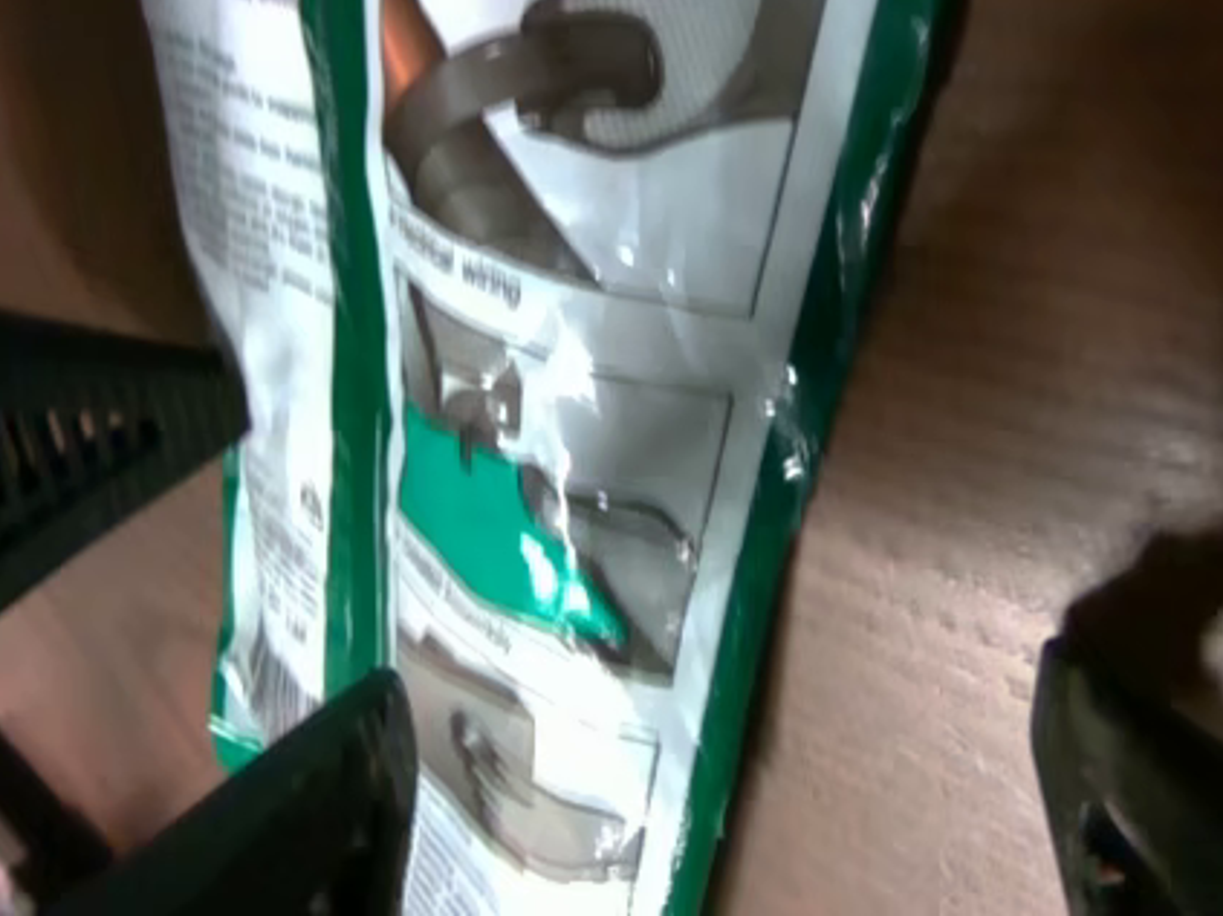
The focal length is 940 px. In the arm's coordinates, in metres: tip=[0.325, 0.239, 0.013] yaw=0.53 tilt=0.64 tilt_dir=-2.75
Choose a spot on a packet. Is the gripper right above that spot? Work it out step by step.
Packet: at (539, 209)
Spot straight below the gripper: (828, 618)
Offset right in the image ≈ -0.028 m
Offset up in the image ≈ 0.050 m
Image right, in the arm's axes = (cos(yaw), sin(yaw)) = (cos(0.53), sin(0.53)) = (0.863, 0.506)
Image up, in the arm's axes = (-sin(yaw), cos(yaw)) = (-0.506, 0.863)
Move = offset right × image right + offset up × image up = -0.028 × (0.863, 0.506) + 0.050 × (-0.506, 0.863) = (-0.049, 0.029) m
Goal = tip + move = (0.325, 0.239) + (-0.049, 0.029) = (0.276, 0.268) m
Distance to move = √((-0.049)² + 0.029²) = 0.057 m
Lined up (within 0.02 m)? 0.057 ≥ 0.02, so no
